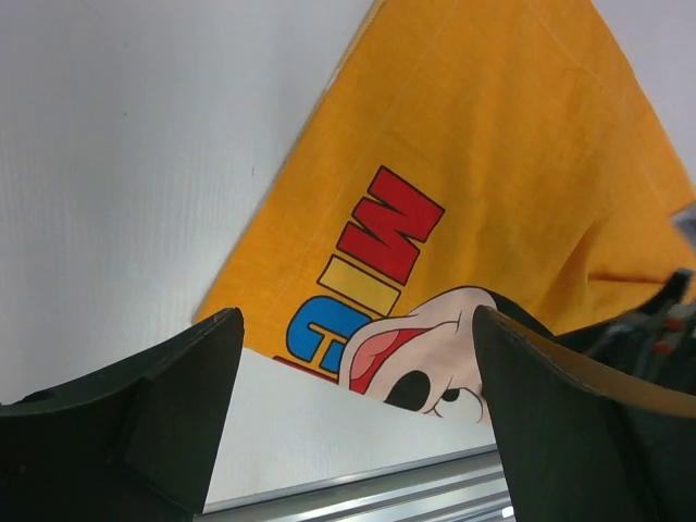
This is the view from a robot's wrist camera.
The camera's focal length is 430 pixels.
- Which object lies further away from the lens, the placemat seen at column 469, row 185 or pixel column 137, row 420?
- The placemat seen at column 469, row 185.
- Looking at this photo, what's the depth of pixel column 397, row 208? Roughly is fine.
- Approximately 35 cm.
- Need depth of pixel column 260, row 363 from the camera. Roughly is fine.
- Approximately 34 cm.
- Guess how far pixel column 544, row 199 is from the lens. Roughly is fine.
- Approximately 41 cm.
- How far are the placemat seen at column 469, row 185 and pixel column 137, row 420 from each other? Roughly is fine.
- Approximately 34 cm.
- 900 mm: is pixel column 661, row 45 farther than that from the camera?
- No.
